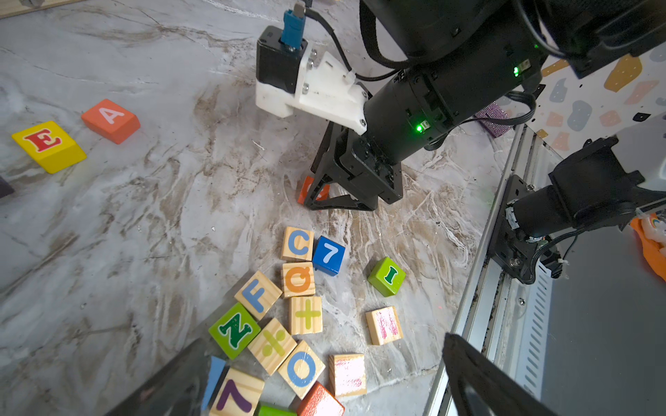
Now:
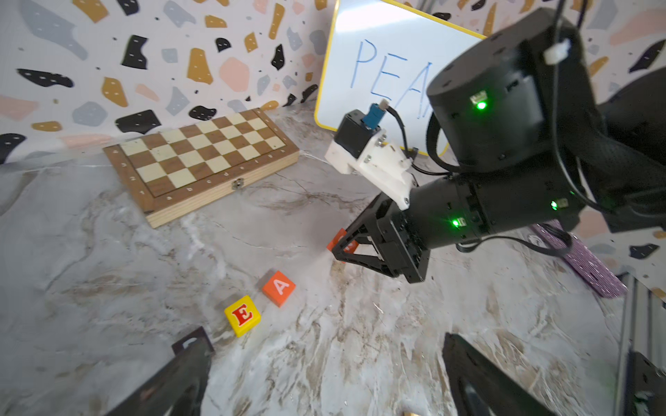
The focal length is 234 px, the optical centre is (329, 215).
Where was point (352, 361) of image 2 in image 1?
[223, 193]
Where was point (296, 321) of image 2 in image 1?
[144, 158]
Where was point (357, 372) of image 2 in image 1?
[228, 202]
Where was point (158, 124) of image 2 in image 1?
out of view
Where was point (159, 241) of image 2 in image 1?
out of view
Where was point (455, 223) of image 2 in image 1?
moved
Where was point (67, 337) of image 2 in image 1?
out of view
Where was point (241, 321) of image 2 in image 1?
[42, 147]
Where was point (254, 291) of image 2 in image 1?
[77, 127]
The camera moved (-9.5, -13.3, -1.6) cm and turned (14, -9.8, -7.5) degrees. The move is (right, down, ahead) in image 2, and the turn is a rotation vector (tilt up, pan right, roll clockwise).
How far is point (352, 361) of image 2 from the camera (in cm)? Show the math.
Same point in image 1: (223, 193)
Lens distortion: small, but non-square pixels can throw off triangulation
Depth by eye: about 27.6 cm
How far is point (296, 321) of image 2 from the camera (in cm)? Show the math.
Same point in image 1: (144, 158)
Lens distortion: small, but non-square pixels can throw off triangulation
Depth by eye: about 28.3 cm
